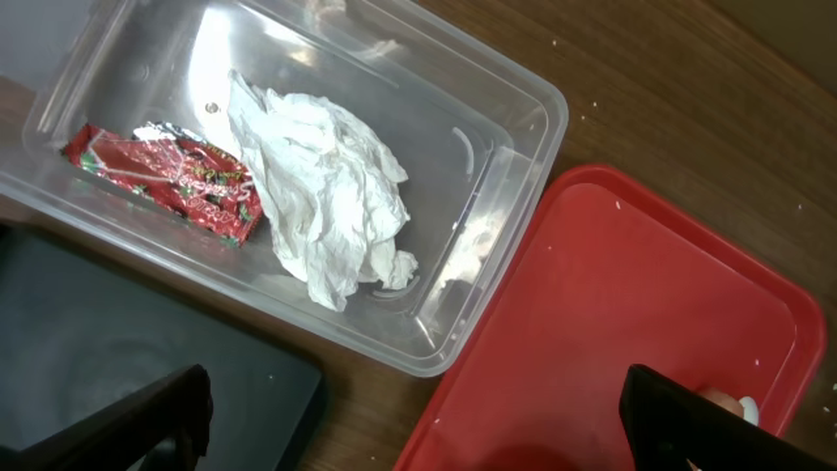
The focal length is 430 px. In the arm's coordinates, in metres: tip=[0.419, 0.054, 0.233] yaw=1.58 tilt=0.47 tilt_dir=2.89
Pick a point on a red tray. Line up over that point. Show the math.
Red tray: at (629, 289)
Spot straight below the gripper: (378, 283)
Offset right in the picture ≈ 0.218 m
Offset up in the picture ≈ -0.010 m
Picture right, in the arm's axes = (cos(yaw), sin(yaw)) = (cos(1.58), sin(1.58)) = (-0.009, 1.000)
Picture up, in the arm's axes = (-sin(yaw), cos(yaw)) = (-1.000, -0.009)
Move = offset right × picture right + offset up × picture up = 0.218 × (-0.009, 1.000) + (-0.010) × (-1.000, -0.009) = (0.008, 0.218) m
Goal = tip + move = (0.419, 0.054) + (0.008, 0.218) = (0.427, 0.272) m
Distance to move = √(0.008² + 0.218²) = 0.218 m
Already lined up (within 0.02 m)? 0.218 ≥ 0.02, so no
